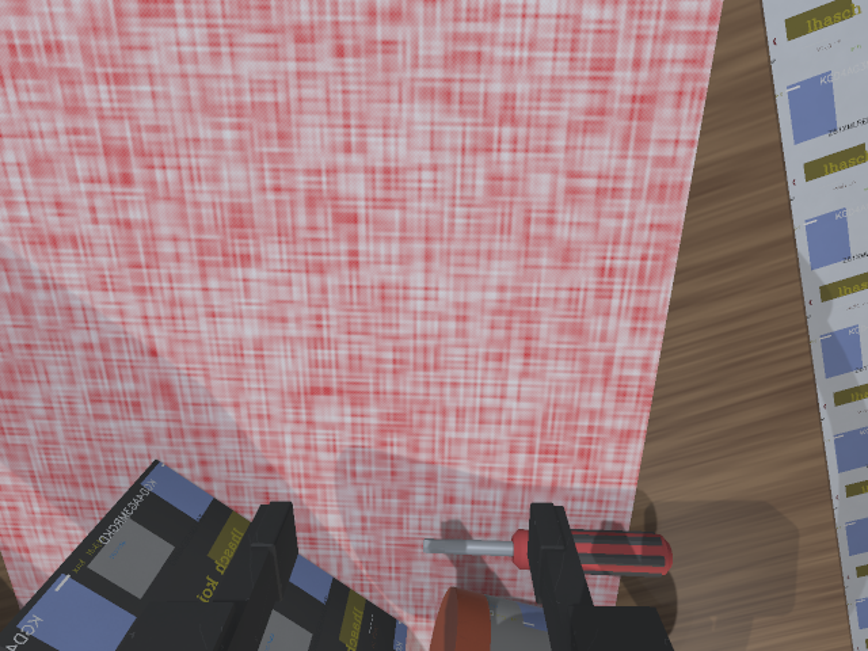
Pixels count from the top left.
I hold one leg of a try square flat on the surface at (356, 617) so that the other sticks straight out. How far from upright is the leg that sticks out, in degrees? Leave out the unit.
90
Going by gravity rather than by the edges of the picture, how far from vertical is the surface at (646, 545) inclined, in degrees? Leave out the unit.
35
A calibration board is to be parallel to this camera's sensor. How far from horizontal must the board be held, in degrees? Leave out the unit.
21
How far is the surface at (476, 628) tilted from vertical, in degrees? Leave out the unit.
12
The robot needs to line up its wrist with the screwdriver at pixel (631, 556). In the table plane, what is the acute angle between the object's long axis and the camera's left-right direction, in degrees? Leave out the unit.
1
